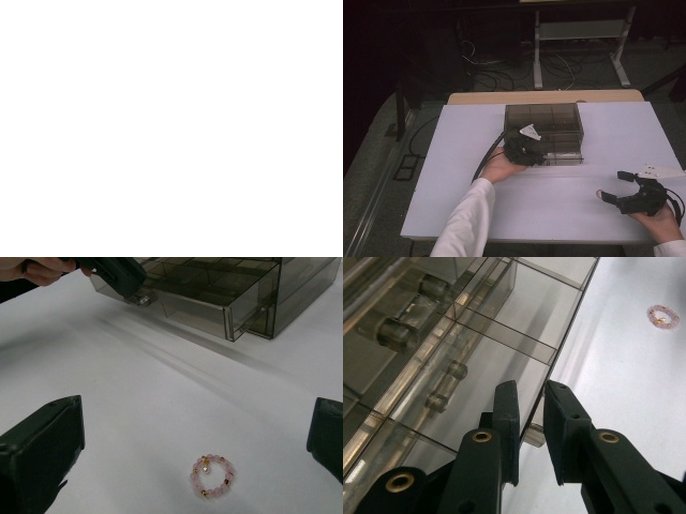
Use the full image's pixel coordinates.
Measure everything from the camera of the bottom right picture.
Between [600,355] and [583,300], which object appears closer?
[600,355]

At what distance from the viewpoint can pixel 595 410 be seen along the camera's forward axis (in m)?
0.177

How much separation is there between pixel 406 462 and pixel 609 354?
0.569 ft

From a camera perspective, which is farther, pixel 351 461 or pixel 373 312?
pixel 351 461

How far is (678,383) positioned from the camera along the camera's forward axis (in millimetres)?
194

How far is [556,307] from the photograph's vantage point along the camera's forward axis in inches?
8.43

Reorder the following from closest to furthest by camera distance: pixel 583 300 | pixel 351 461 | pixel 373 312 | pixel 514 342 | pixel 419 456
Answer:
1. pixel 373 312
2. pixel 351 461
3. pixel 419 456
4. pixel 514 342
5. pixel 583 300

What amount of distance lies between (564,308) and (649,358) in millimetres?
85

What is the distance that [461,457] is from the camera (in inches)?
2.41

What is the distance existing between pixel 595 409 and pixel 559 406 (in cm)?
10.5

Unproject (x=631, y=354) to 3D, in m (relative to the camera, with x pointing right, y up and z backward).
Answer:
(0.101, 0.027, -0.202)

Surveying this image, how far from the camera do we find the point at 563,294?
8.71 inches

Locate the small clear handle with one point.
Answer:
[533, 437]

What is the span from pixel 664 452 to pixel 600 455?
141 mm

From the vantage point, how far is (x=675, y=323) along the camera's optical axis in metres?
0.220

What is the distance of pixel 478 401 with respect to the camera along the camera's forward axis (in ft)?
0.556

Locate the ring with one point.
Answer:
(664, 316)

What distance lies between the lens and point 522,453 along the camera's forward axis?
6.22 inches

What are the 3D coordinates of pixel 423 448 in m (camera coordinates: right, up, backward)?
(-0.058, -0.040, -0.147)
